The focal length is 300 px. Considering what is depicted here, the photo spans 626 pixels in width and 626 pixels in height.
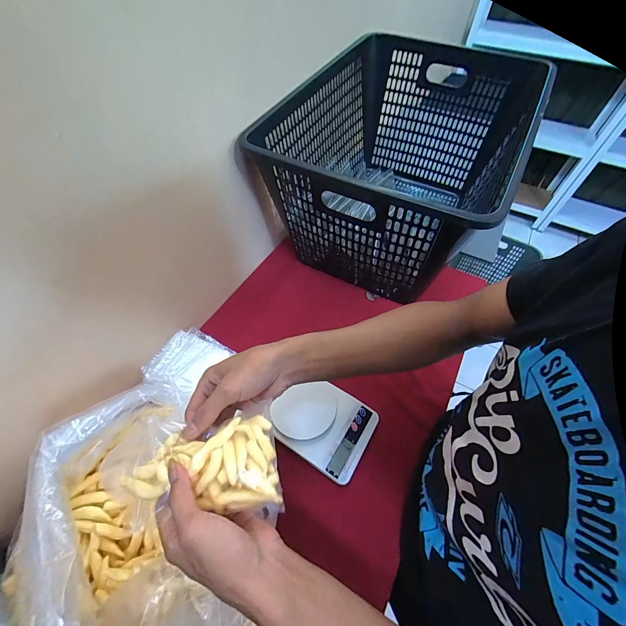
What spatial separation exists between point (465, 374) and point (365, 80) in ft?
2.588

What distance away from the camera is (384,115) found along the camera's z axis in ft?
2.808

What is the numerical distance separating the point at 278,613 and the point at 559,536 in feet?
0.633

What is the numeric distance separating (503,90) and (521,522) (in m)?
0.889

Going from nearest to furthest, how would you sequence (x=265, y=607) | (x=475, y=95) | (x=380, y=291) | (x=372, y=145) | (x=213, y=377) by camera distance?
(x=265, y=607), (x=213, y=377), (x=380, y=291), (x=475, y=95), (x=372, y=145)

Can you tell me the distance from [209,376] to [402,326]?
0.757ft

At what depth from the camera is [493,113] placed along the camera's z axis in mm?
742

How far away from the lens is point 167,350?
530mm

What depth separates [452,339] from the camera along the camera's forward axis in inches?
14.76

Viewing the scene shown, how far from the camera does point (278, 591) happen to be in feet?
0.728

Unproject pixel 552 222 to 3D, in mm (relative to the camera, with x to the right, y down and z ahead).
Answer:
(1776, -670, 2227)

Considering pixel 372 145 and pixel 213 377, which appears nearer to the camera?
pixel 213 377

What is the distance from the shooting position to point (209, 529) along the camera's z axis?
0.752 ft

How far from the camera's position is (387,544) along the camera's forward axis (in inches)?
17.02

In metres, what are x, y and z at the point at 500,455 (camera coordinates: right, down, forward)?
(0.153, 0.116, 0.244)

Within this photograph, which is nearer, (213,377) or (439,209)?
(213,377)

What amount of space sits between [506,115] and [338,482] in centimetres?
90.8

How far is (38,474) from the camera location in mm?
292

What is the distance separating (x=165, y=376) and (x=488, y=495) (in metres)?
0.463

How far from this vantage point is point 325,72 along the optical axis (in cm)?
64.3

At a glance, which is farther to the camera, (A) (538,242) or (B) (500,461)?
(A) (538,242)

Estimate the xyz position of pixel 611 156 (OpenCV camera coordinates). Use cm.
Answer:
(184.6, -97.2, 186.0)

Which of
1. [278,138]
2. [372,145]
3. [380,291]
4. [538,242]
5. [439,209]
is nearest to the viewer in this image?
[439,209]
